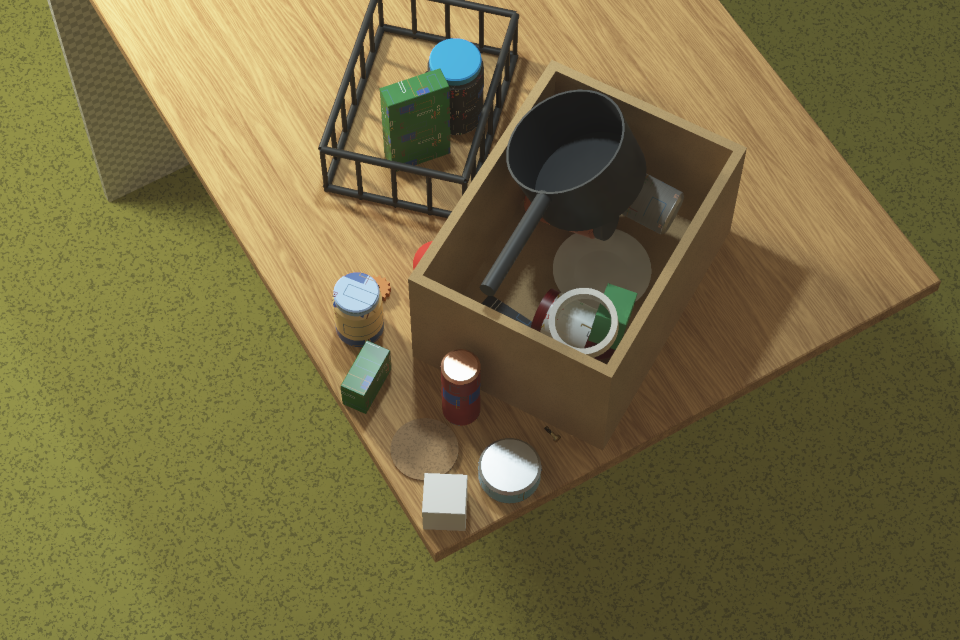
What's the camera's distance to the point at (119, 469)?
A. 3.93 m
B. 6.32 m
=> A
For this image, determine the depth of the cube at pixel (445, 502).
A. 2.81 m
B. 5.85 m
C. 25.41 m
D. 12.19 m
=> A
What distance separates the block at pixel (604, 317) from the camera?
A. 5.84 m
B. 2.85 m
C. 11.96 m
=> B
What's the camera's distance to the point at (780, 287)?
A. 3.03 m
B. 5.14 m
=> A
